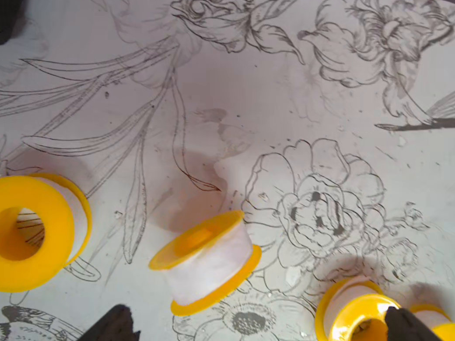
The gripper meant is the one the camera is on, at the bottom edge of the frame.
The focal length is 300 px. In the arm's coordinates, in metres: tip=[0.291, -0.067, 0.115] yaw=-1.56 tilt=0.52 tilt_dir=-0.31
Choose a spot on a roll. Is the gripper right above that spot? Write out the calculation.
Roll: pixel (12, 266)
Where the gripper would land: (243, 264)
Offset right in the image ≈ -0.122 m
Offset up in the image ≈ -0.003 m
Image right, in the arm's axes = (cos(yaw), sin(yaw)) = (cos(-1.56), sin(-1.56)) = (0.011, -1.000)
Image up, in the arm's axes = (-sin(yaw), cos(yaw)) = (1.000, 0.011)
Move = offset right · image right + offset up · image up = -0.122 · (0.011, -1.000) + (-0.003) · (1.000, 0.011) = (-0.004, 0.122) m
Target = tip + move = (0.291, -0.067) + (-0.004, 0.122) = (0.287, 0.055) m
Length of the move = √((-0.004)² + 0.122²) = 0.122 m
Lined up (within 0.02 m)? 0.122 ≥ 0.02, so no
